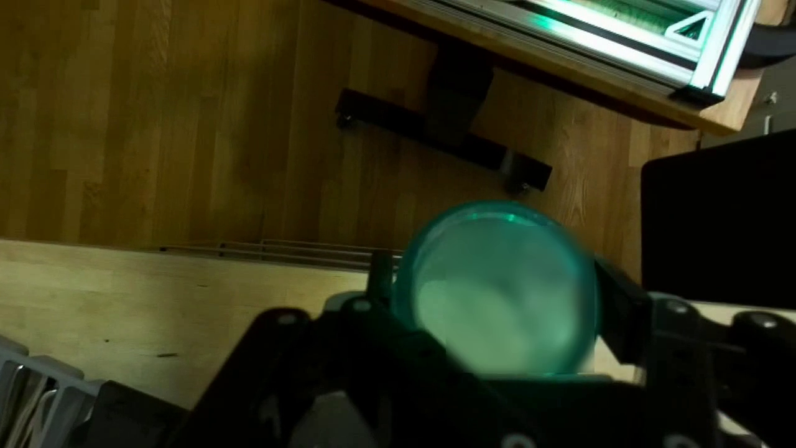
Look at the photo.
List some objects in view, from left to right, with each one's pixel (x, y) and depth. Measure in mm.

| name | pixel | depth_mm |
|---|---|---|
| wooden desk | [160, 325] | 486 |
| aluminum frame | [662, 63] | 454 |
| wooden desk | [728, 116] | 484 |

